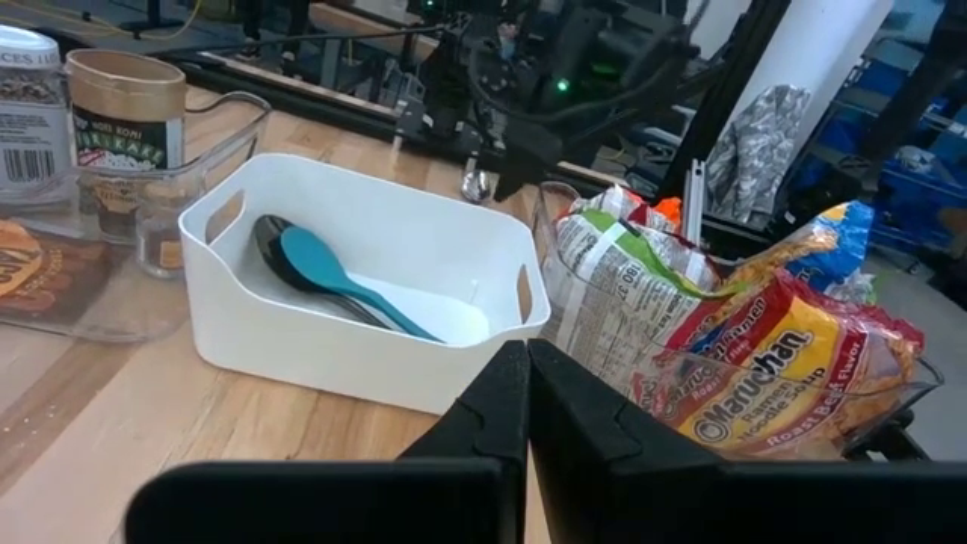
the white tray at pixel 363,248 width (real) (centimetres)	19.2
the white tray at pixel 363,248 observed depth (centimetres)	38.6
